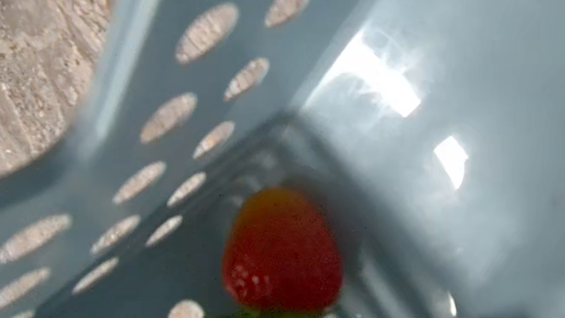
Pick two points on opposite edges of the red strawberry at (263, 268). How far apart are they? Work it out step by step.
True span ≈ 2.5 cm
Edges: (226, 241), (326, 314)
Span in pixels = sqrt((326 - 226)^2 + (314 - 241)^2) = 124 px
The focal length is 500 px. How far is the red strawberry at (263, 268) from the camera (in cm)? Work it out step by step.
Distance = focal length * true span / span in pixels = 500 * 2.5 / 124 = 10.1 cm
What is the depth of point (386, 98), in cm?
9.1
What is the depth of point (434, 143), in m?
0.09
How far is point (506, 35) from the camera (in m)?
0.07
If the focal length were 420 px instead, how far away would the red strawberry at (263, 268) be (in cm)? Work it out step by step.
Distance = focal length * true span / span in pixels = 420 * 2.5 / 124 = 8.5 cm
